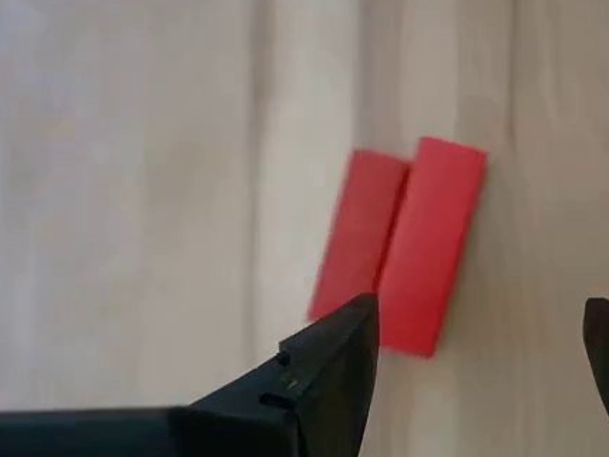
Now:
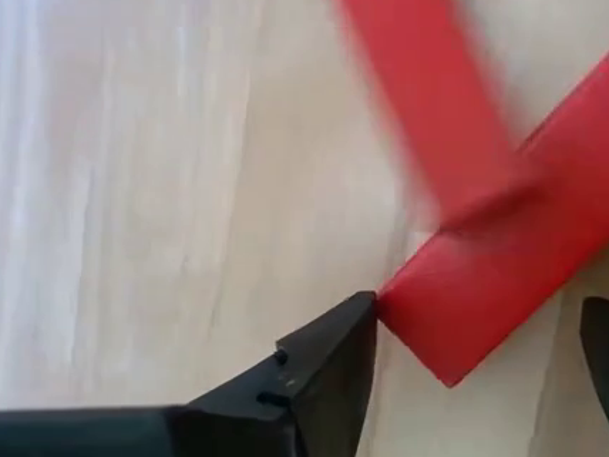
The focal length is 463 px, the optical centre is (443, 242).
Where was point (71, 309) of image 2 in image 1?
[25, 316]
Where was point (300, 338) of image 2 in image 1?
on the gripper
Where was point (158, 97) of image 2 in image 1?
[80, 163]
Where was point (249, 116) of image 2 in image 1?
[145, 165]
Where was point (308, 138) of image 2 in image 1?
[185, 173]
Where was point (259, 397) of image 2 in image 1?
on the gripper
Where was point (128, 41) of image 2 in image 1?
[54, 131]
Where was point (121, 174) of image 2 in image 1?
[57, 216]
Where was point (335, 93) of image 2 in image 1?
[199, 144]
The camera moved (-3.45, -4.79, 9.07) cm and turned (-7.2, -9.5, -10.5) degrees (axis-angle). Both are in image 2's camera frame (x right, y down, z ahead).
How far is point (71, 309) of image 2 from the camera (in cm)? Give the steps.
Same point in image 1: (25, 316)
Lens distortion: too large to triangulate
Depth by eye ≈ 14.7 cm
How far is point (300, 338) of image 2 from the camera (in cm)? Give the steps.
Same point in image 1: it moves with the camera, so can't triangulate
Depth by eye ≈ 8.2 cm
